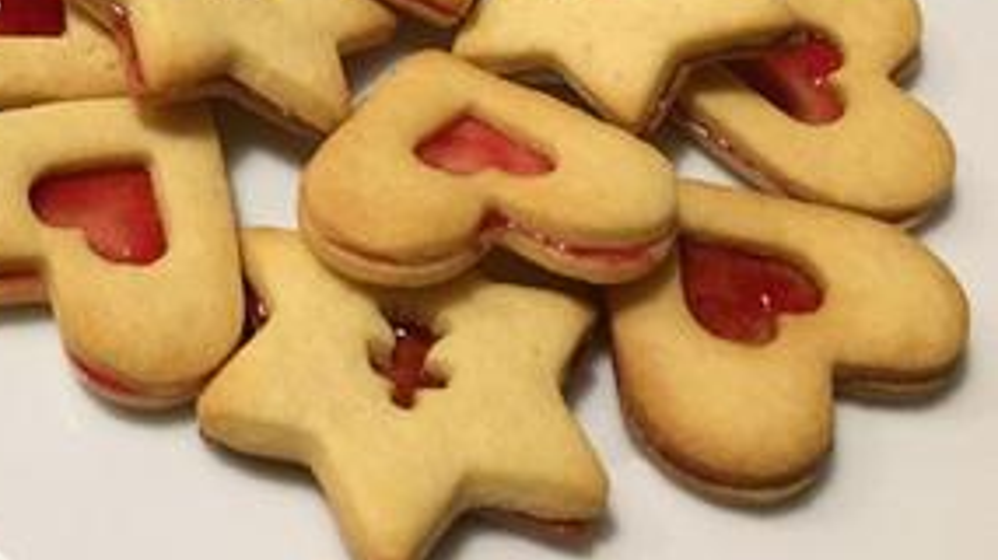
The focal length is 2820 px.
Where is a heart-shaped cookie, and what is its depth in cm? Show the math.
Pixel: (481, 183)
Edges: (306, 169), (670, 197)
Size in the image = sqrt((670 - 306)**2 + (197 - 169)**2) = 365 px
True size ~ 5.9 cm
Depth = focal length * true size / size in the image = 2820 * 5.9 / 365 = 45.6 cm
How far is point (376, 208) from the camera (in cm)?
45.6
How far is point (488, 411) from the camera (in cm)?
44.6
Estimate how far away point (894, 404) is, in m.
0.466
